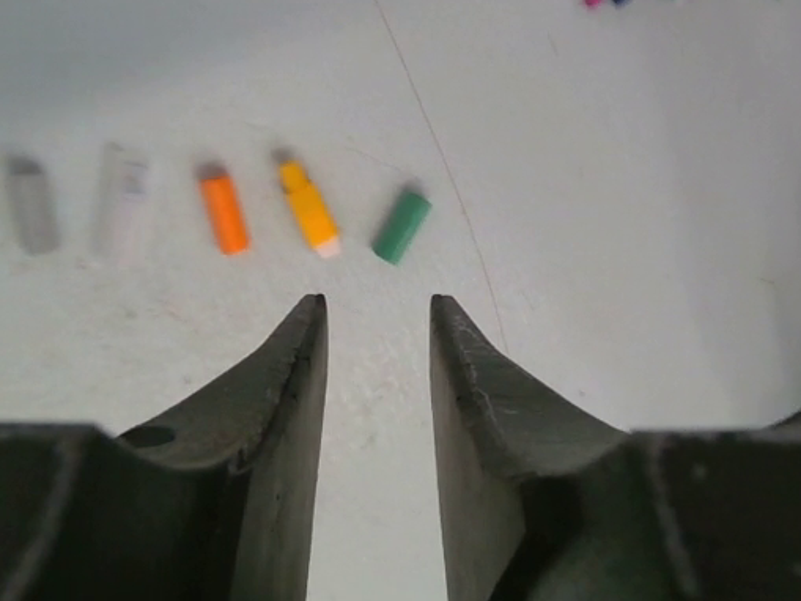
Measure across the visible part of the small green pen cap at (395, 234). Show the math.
True size ≈ 3.0 cm
Opposite edges: (382, 257), (419, 195)
Apparent size = sqrt((419 - 382)^2 + (257 - 195)^2) = 72 px
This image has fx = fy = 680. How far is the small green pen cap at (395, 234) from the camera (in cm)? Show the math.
Distance = focal length * true size / apparent size = 680 * 3.0 / 72 = 28.3 cm
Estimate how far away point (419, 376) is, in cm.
30.4
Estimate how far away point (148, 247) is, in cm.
26.5
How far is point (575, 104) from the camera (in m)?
0.305
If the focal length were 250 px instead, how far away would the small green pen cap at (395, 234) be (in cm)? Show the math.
Distance = focal length * true size / apparent size = 250 * 3.0 / 72 = 10.4 cm
